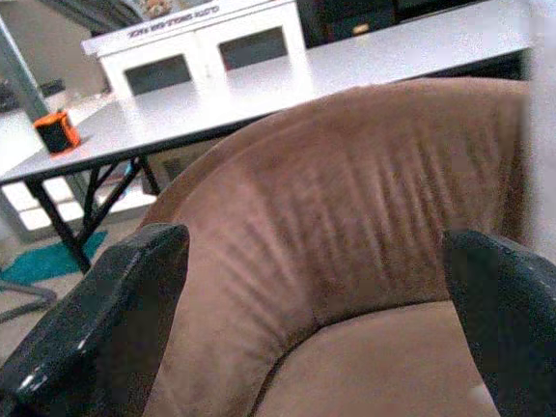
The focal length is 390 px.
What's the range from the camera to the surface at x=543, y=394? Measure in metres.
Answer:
Close to 0.065 metres.
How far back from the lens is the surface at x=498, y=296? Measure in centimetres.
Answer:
The surface at x=498, y=296 sits about 7.8 centimetres away.
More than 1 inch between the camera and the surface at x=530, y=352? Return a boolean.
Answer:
True
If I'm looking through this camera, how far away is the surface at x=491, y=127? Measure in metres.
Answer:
Somewhere near 0.582 metres.
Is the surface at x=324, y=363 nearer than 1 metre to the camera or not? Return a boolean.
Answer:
True
